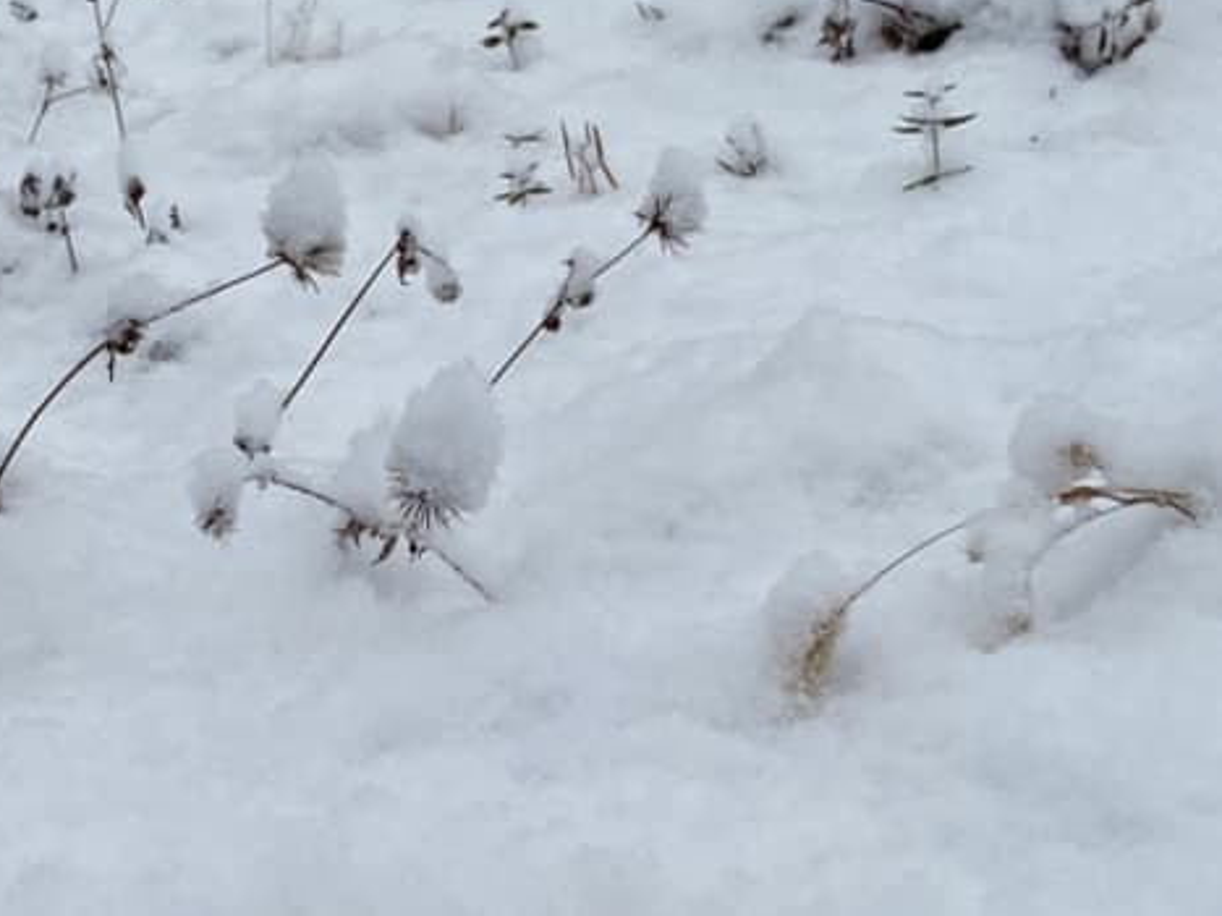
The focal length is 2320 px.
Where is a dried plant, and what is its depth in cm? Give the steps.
Location: (587, 270)
Endpoints: (490, 380), (697, 176)
Apparent size = √((697 - 490)² + (380 - 176)²) = 291 px
True size ≈ 10.3 cm
Depth = focal length × true size / apparent size = 2320 × 10.3 / 291 = 82.1 cm
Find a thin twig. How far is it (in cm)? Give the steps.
Location: (383, 529)
Endpoints: (268, 475), (493, 592)
Apparent size = √((493 - 268)² + (592 - 475)²) = 254 px
True size ≈ 8.0 cm
Depth = focal length × true size / apparent size = 2320 × 8.0 / 254 = 73.1 cm
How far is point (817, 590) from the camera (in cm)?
66.8
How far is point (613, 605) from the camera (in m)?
0.715
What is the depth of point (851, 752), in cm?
63.4
